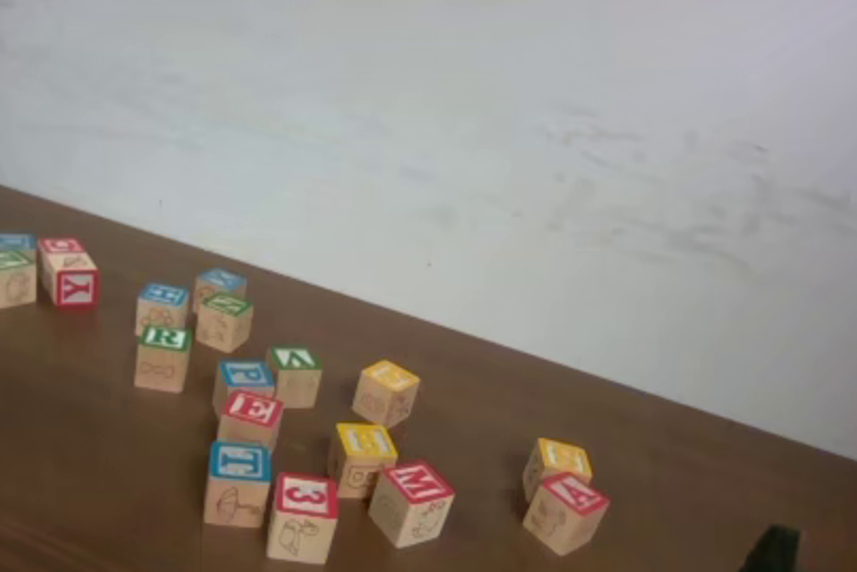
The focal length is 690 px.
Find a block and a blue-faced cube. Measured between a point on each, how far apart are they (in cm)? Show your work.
Block: pixel (305, 509), depth ≈ 32.9 cm
Blue-faced cube: pixel (162, 300), depth ≈ 48.6 cm
Offset in the image plane ≈ 15.5 cm
Depth offset = 48.6 - 32.9 = 15.7 cm
Distance = √(offset in the image plane² + depth offset²) = √(15.5² + 15.7²) = 22.1 cm
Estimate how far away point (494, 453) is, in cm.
46.5
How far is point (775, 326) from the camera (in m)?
0.55
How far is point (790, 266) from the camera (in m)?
0.53
